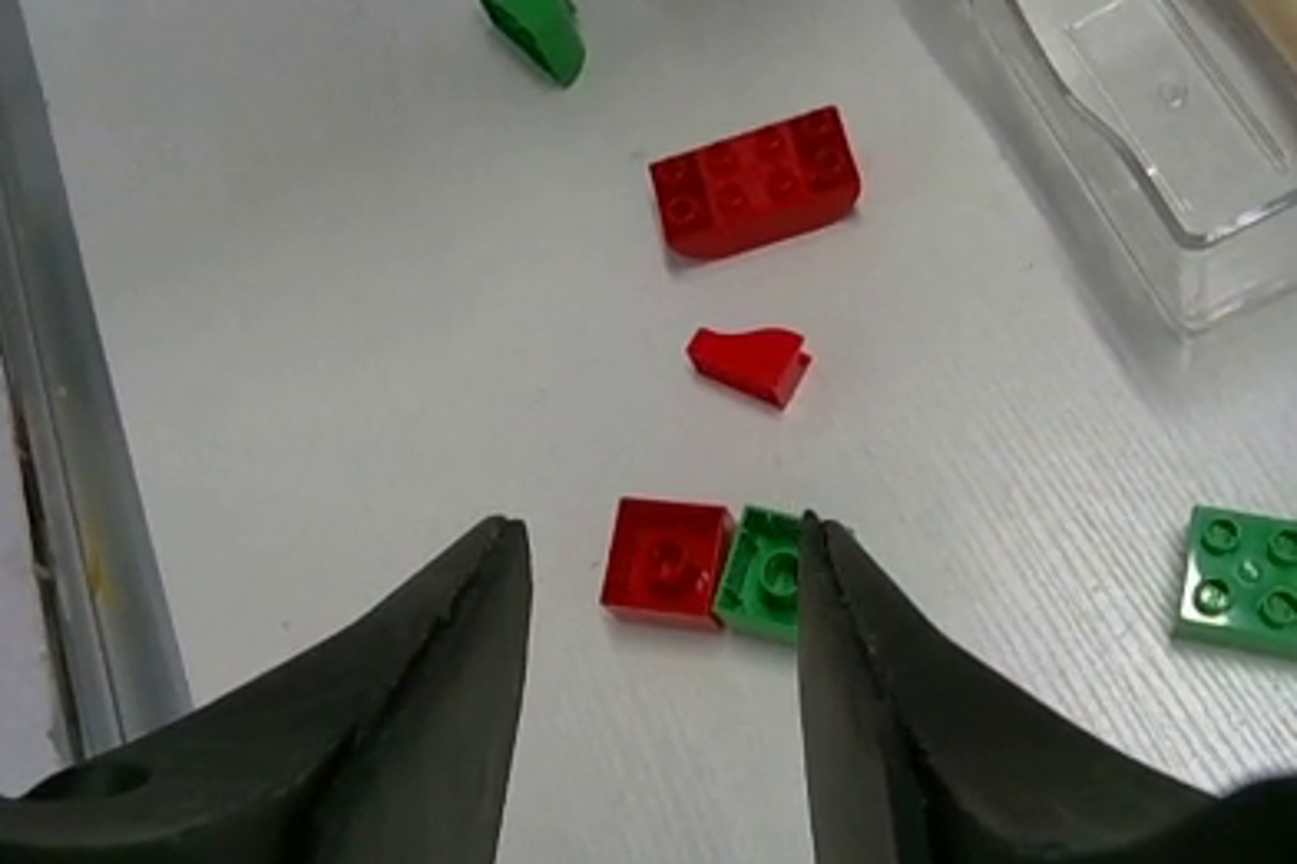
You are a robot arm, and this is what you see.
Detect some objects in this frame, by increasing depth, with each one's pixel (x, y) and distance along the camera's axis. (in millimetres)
green toy brick: [759, 587]; 359 mm
red toy brick: [666, 561]; 369 mm
small red plastic piece: [769, 365]; 387 mm
small red plastic piece: [752, 190]; 408 mm

